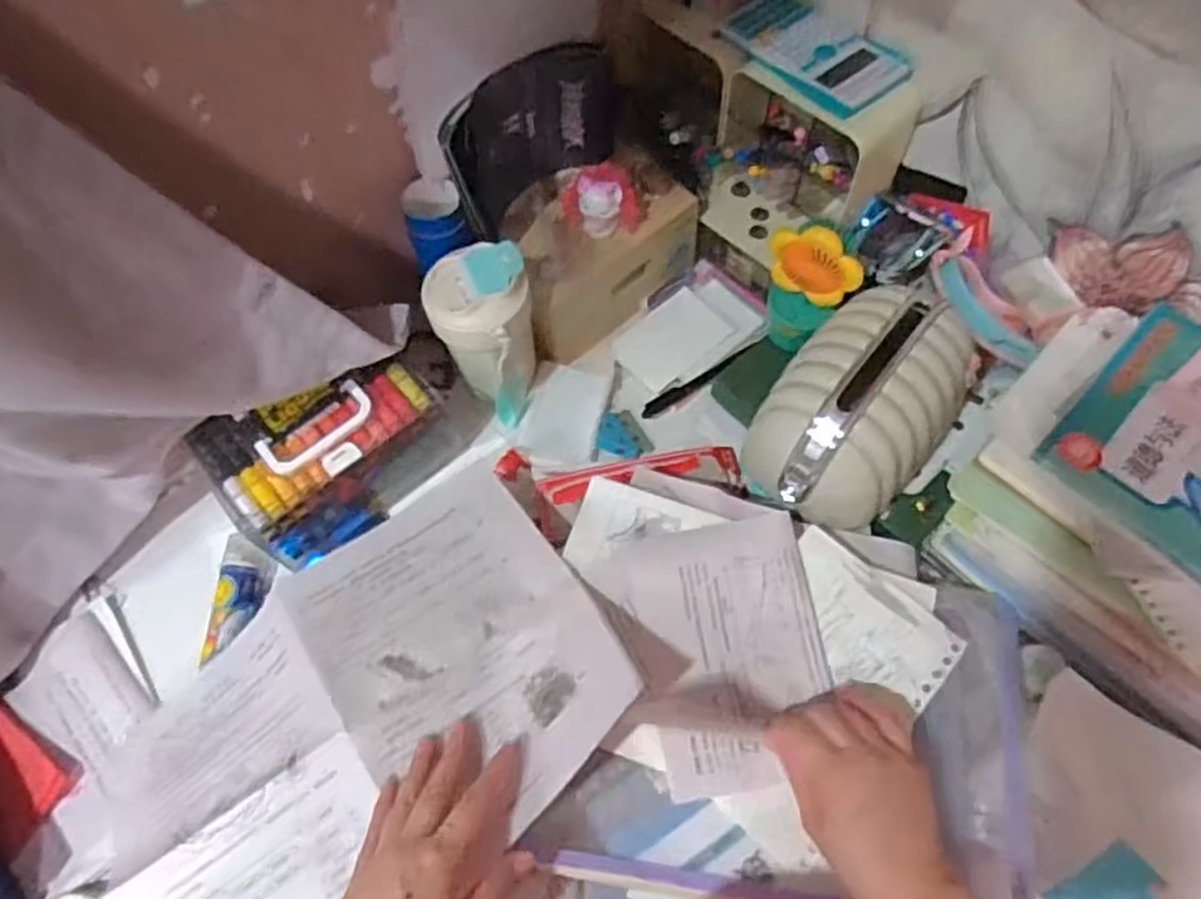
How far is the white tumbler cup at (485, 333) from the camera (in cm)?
69.8
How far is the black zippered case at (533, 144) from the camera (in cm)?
69.9
